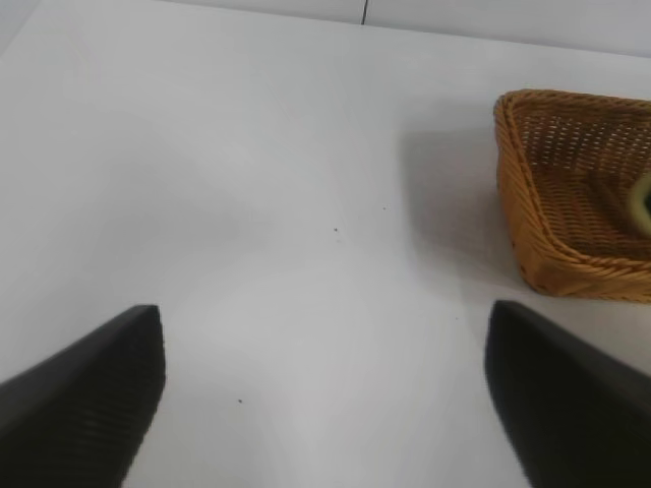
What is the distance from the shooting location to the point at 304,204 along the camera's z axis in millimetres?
485

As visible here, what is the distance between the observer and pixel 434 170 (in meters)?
0.528

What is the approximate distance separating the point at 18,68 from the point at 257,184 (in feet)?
0.972

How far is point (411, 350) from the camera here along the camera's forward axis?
0.407 metres

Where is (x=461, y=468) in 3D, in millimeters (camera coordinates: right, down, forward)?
(90, 161, 361)

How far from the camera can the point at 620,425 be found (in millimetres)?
74

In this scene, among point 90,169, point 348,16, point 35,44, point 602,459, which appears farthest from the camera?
point 348,16

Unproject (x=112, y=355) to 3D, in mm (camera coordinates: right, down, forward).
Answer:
(-40, 23, 98)

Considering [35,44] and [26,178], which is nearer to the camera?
[26,178]

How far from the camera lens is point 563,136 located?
50.6 centimetres

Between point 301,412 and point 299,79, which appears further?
point 299,79

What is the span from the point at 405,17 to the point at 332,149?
0.883 feet

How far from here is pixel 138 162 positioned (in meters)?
0.498

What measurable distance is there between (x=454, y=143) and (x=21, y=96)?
442 millimetres

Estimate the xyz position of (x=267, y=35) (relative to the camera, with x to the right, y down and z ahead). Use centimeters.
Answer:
(-7.6, -23.9, 64.6)

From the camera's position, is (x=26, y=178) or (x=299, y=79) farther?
(x=299, y=79)

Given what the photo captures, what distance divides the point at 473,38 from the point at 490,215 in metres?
0.309

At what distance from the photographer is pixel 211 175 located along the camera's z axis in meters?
0.496

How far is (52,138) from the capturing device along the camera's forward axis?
505mm

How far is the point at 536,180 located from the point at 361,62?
0.253 metres

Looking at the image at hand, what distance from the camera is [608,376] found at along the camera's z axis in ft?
0.279

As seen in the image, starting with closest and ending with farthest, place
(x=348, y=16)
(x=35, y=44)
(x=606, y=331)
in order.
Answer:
(x=606, y=331) < (x=35, y=44) < (x=348, y=16)

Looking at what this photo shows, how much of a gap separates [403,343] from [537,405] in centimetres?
31.4
